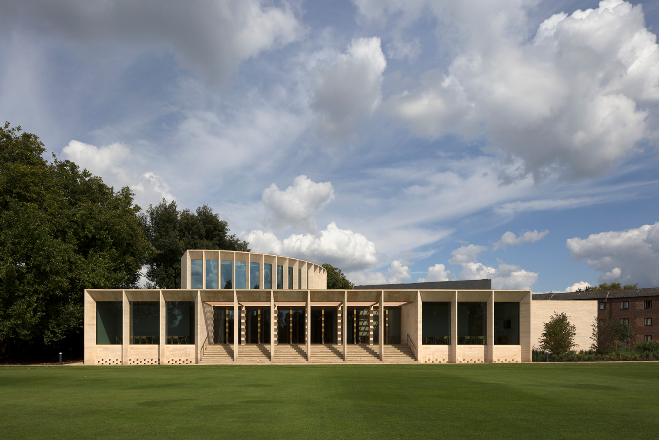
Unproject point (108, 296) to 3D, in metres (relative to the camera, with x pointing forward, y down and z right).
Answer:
(32.94, 5.94, -17.25)

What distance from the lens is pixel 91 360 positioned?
3231 centimetres

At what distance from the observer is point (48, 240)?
30.5 meters

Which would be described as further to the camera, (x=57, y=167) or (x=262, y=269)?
(x=262, y=269)

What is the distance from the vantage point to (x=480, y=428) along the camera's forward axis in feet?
31.5

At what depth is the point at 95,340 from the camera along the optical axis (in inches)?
1287

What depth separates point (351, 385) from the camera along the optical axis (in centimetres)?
1730

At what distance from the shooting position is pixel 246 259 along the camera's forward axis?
43.7 metres

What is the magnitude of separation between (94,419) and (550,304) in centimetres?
3939

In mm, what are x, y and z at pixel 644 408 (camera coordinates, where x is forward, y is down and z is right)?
(12117, 5426, 9074)

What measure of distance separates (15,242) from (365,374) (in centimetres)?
2671

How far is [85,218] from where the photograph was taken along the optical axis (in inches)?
1378

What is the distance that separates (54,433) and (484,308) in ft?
104

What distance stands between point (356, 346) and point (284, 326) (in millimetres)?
7727

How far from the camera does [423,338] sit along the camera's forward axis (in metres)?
34.0

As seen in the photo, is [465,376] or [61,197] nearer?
[465,376]

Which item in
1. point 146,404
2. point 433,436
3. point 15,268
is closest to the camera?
point 433,436

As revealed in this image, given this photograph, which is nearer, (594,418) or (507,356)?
(594,418)

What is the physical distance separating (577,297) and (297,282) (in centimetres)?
4666

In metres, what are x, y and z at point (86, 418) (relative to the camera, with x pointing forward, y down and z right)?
(10.68, 5.01, -6.17)

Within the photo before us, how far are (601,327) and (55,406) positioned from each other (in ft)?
134

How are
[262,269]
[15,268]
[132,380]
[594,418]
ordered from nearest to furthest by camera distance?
[594,418], [132,380], [15,268], [262,269]

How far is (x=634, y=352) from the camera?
36.1m
